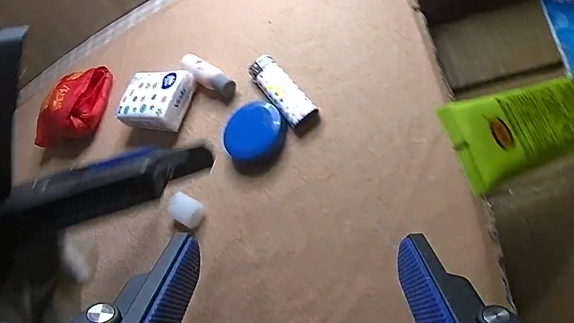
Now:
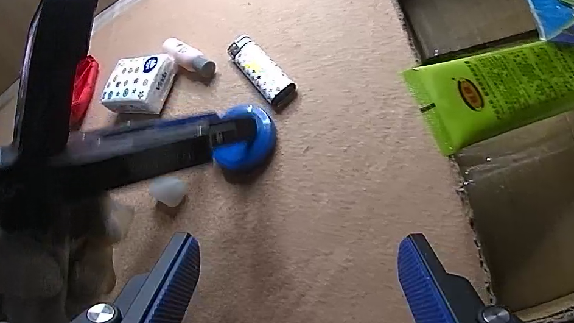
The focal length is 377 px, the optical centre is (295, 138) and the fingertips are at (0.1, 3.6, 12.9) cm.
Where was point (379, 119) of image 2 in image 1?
[403, 149]
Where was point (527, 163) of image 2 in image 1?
[547, 196]
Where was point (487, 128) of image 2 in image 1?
[516, 167]
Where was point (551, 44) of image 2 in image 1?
out of view
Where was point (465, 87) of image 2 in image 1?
[496, 126]
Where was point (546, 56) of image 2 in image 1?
[571, 94]
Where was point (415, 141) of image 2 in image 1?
[439, 171]
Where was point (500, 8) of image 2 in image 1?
[524, 39]
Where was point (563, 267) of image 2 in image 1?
out of view
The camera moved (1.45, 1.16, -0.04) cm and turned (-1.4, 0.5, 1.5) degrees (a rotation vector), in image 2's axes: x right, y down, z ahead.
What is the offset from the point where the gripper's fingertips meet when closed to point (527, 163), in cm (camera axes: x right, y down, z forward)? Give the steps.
Same point in image 1: (547, 196)
Lens distortion: too large to triangulate
Depth by eye ≈ 18.7 cm
Right of the camera ≈ 13.3 cm
Down from the camera ≈ 1.4 cm
From the fingertips = (right, down, depth) - fingertips = (13.3, 1.4, 18.7) - (0.1, 3.6, 12.9) = (13.2, -2.2, 5.8) cm
Would closing now pinch that exact spot? no
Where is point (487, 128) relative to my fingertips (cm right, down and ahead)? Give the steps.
Same point in image 1: (516, 167)
Lens distortion: too large to triangulate
Depth by eye ≈ 15.2 cm
Right of the camera ≈ 8.5 cm
Down from the camera ≈ -0.4 cm
From the fingertips = (right, down, depth) - fingertips = (8.5, -0.4, 15.2) - (0.1, 3.6, 12.9) = (8.4, -4.0, 2.3) cm
Would closing now pinch that exact spot? no
